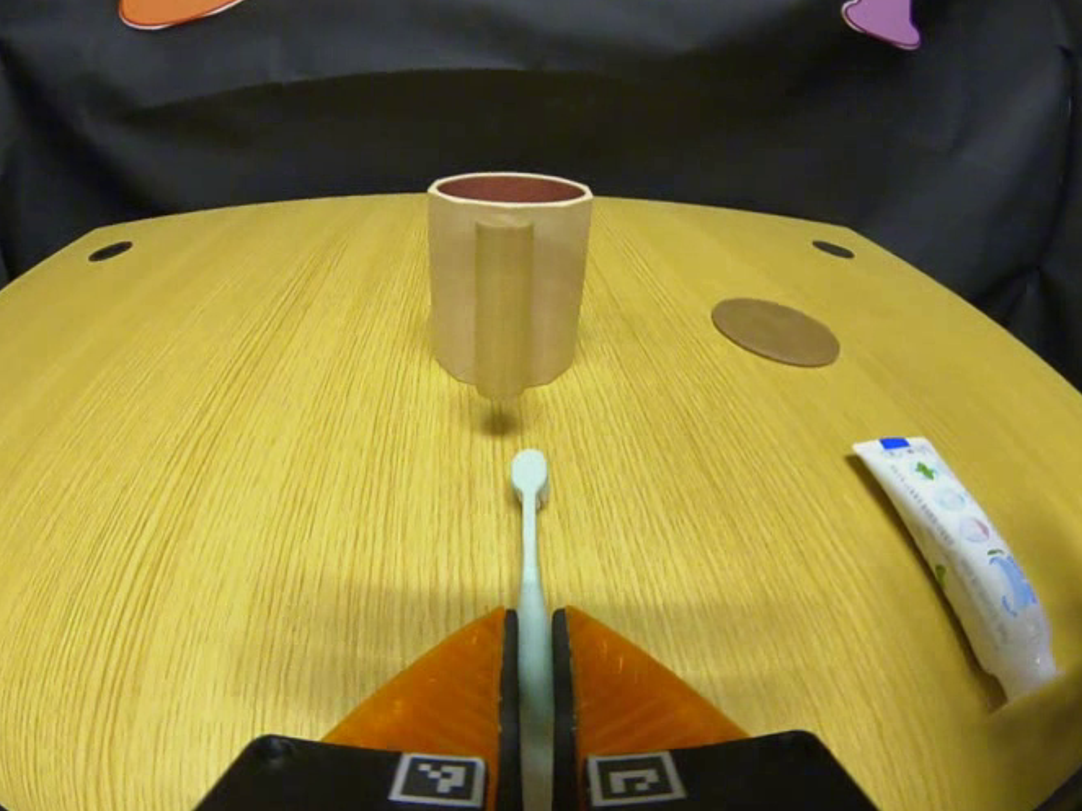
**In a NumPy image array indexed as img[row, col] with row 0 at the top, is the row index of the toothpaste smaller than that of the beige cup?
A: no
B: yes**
A

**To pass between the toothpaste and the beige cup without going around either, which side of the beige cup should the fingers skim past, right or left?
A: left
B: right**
B

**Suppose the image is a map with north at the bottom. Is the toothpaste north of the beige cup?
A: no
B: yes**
B

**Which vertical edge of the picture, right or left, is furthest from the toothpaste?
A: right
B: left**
B

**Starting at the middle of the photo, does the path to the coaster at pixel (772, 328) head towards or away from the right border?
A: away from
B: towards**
B

